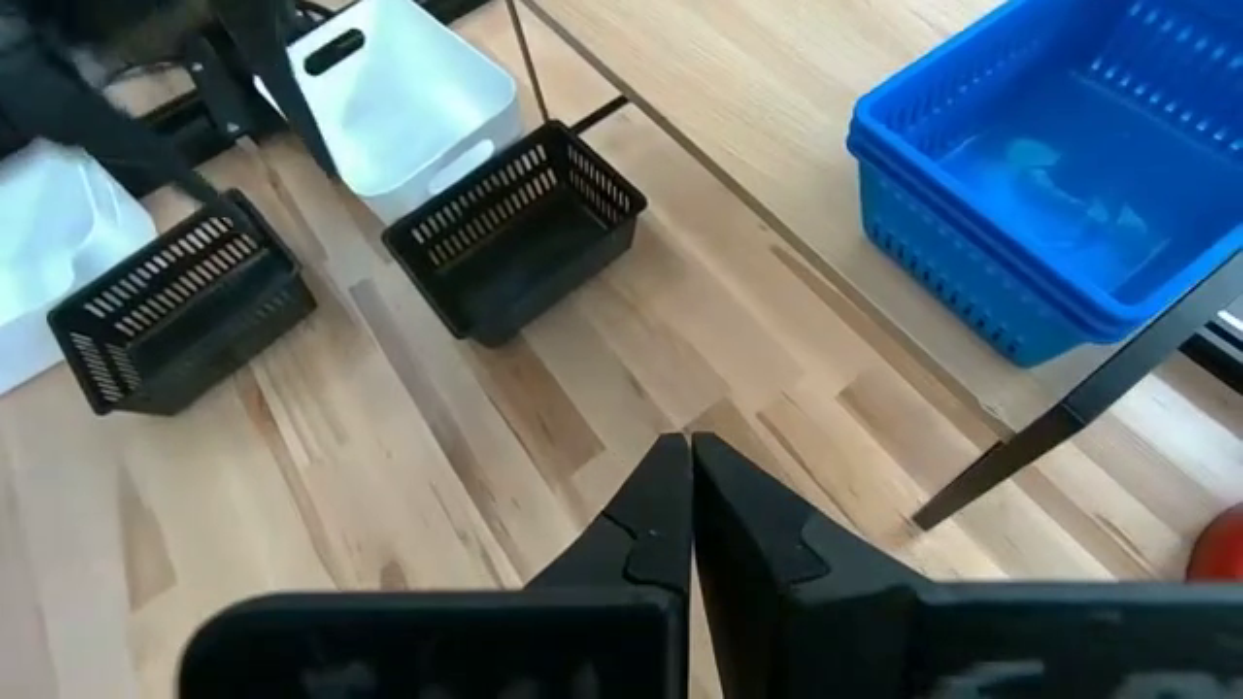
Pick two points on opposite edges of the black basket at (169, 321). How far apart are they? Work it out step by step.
Actual size ≈ 11.6 cm
Edge pixels: (138, 250), (223, 378)
Size in the image = √((223 - 138)² + (378 - 250)²) = 154 px
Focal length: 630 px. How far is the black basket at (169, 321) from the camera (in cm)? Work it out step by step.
Depth = focal length · actual size / size in the image = 630 · 11.6 / 154 = 47.5 cm
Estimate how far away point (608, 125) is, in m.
0.532
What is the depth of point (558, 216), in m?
0.494
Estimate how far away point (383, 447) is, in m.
0.426
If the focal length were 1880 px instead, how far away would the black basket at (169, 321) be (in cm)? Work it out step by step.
Depth = focal length · actual size / size in the image = 1880 · 11.6 / 154 = 141.6 cm
